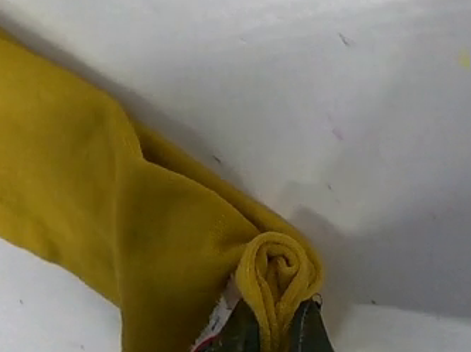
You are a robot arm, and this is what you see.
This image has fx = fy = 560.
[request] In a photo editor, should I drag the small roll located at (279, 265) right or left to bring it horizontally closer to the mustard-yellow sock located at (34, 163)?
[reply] Left.
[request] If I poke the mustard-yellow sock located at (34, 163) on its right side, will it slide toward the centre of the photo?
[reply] No.
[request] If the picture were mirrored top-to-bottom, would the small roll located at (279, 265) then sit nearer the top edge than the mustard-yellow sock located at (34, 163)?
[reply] Yes.
